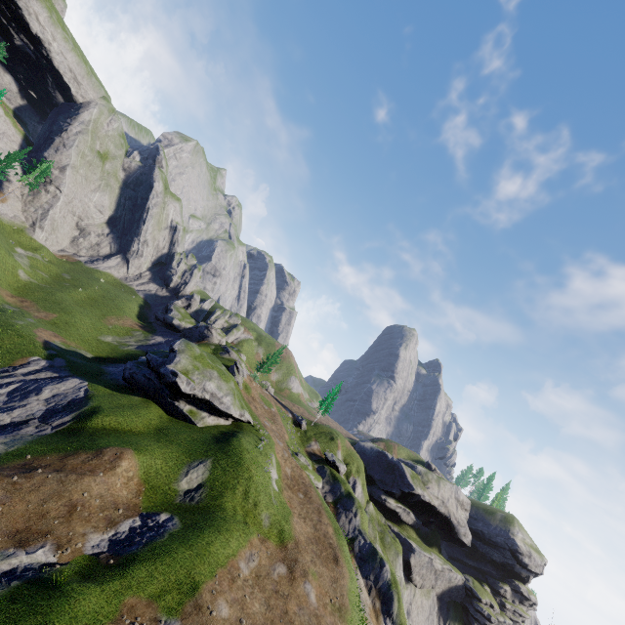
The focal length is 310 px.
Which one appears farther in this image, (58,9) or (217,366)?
(58,9)

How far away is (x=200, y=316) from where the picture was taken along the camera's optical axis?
7438 cm

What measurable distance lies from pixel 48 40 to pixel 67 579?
9849cm

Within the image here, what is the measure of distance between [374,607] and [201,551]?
25107 mm

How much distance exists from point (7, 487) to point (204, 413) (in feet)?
61.3

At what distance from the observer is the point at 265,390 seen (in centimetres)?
6219

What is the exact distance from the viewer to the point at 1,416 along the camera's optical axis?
2664 centimetres

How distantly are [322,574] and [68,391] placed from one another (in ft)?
95.7

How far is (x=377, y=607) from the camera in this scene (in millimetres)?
33375

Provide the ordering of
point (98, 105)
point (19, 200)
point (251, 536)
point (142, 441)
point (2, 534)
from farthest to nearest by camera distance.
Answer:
point (98, 105)
point (19, 200)
point (142, 441)
point (251, 536)
point (2, 534)

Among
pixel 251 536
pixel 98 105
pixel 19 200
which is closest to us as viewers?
pixel 251 536

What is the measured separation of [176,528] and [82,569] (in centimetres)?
586

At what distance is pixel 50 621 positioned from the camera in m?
12.9

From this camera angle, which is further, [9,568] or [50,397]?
[50,397]

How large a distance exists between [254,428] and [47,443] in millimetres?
20788

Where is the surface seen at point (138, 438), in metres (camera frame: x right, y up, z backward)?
(-15.49, -11.24, -27.77)

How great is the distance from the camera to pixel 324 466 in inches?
1967

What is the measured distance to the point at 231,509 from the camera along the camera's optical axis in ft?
83.3

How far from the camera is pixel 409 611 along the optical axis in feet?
172

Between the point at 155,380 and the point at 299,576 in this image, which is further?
the point at 155,380

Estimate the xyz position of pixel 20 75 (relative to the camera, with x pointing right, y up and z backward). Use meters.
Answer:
(-65.75, 53.24, -70.25)

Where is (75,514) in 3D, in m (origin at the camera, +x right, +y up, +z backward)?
(-14.58, -12.41, -19.23)

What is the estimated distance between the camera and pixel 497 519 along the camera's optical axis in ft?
221
